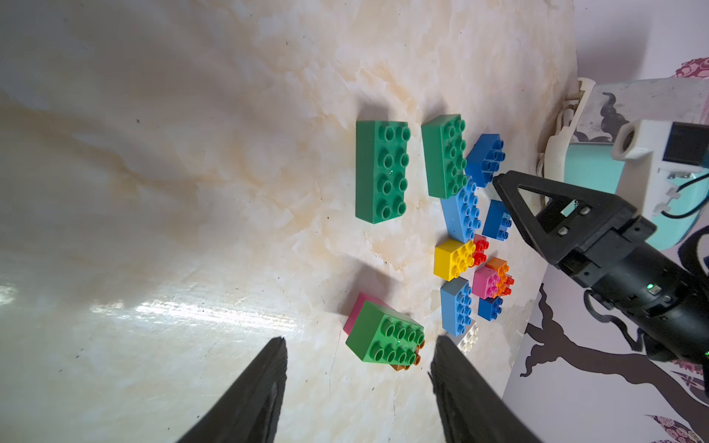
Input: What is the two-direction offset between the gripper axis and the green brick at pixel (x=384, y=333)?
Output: Right: 1.8cm, down: 5.3cm.
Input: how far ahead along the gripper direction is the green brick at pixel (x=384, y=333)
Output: 5.0cm.
